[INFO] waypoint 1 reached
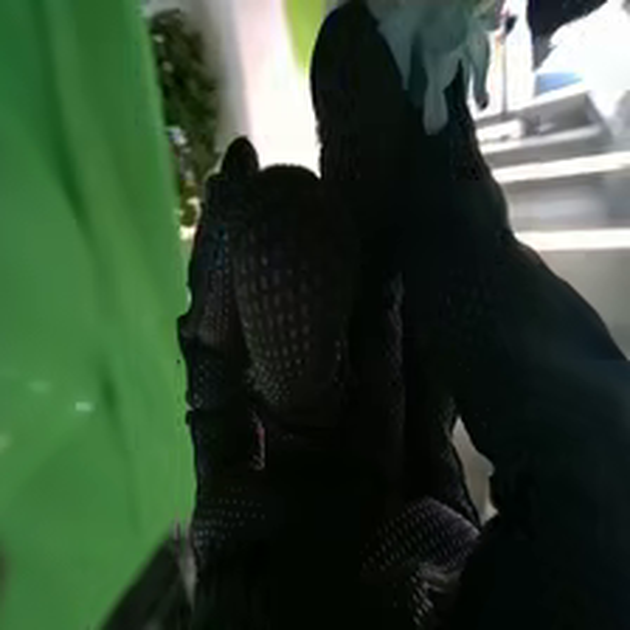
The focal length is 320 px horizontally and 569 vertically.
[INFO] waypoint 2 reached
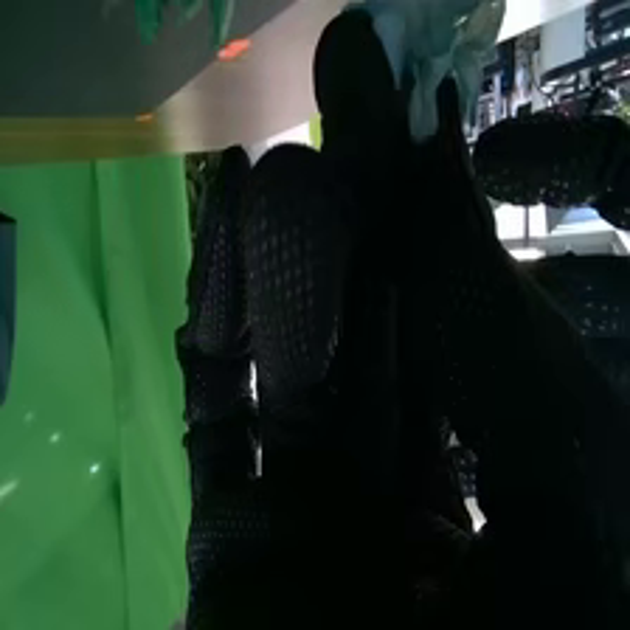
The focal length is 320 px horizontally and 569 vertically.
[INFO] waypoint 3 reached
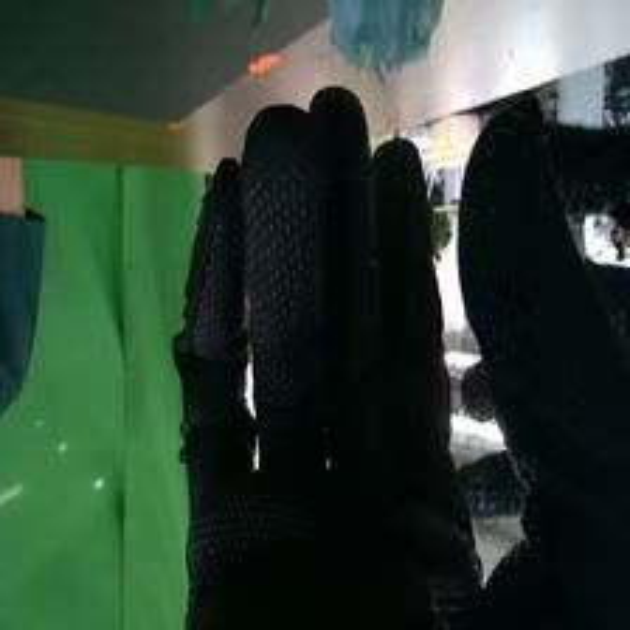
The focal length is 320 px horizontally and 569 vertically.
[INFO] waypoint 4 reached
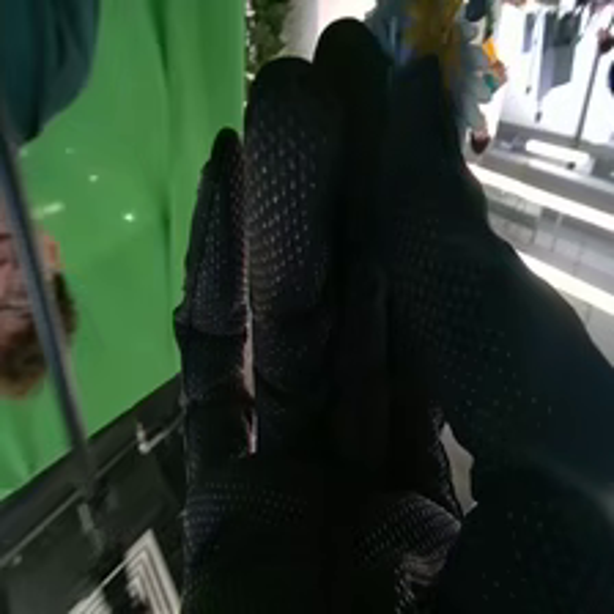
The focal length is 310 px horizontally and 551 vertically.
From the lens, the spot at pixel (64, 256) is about 1043 mm away.
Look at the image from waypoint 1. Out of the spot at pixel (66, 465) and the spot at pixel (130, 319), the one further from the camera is the spot at pixel (130, 319).
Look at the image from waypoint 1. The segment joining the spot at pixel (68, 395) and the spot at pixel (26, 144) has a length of 462 mm.
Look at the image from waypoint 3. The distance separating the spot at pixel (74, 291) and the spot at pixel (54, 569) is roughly 512 mm.
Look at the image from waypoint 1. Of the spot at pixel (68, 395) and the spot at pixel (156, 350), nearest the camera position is the spot at pixel (68, 395).
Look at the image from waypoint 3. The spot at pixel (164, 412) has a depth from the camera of 1351 mm.
